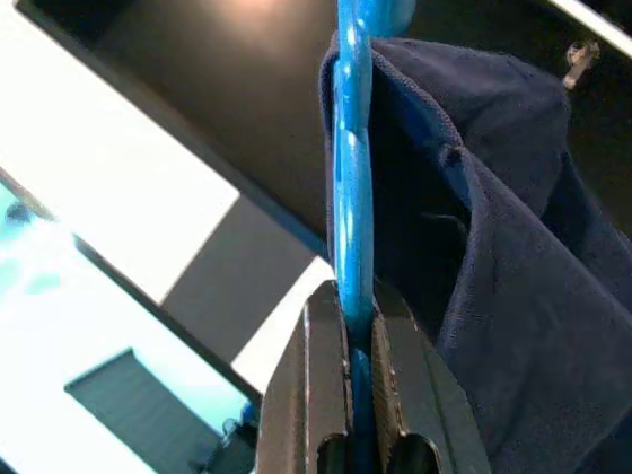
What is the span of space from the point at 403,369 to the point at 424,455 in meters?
0.01

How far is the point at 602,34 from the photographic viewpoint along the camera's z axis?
0.90 meters

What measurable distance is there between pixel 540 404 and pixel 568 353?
0.01m

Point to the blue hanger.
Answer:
(352, 195)

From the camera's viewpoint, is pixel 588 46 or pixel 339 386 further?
pixel 588 46

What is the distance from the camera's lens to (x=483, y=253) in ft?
0.34

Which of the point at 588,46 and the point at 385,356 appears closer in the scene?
the point at 385,356

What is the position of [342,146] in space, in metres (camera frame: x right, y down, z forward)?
(0.005, -0.018, 0.089)

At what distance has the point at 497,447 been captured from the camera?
0.342ft

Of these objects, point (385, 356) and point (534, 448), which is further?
point (534, 448)

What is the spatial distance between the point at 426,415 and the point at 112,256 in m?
1.12

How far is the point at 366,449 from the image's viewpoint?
76 mm

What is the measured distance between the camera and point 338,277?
87 mm

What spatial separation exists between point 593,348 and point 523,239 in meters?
0.03

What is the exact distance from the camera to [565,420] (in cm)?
11.6

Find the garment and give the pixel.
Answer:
[516,309]

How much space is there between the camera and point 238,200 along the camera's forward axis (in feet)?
3.28

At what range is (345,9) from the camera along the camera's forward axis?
9.3cm

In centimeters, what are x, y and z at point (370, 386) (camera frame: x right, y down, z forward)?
(1.0, 2.7, 8.1)
